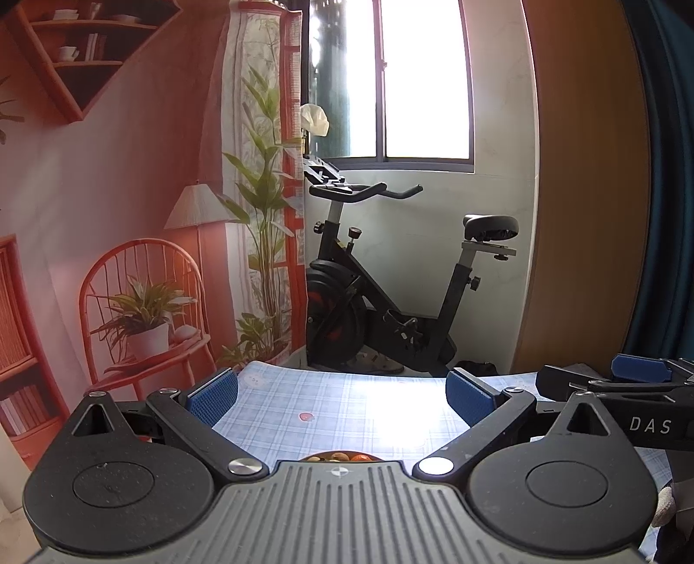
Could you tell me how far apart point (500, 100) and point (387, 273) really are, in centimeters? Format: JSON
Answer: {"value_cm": 98.7}
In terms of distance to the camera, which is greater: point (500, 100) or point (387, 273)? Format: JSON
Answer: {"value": "point (387, 273)"}
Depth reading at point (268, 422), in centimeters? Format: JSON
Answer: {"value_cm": 55.1}
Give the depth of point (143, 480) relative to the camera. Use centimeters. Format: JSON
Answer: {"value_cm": 4.9}
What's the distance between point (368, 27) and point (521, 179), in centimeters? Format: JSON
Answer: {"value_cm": 121.2}
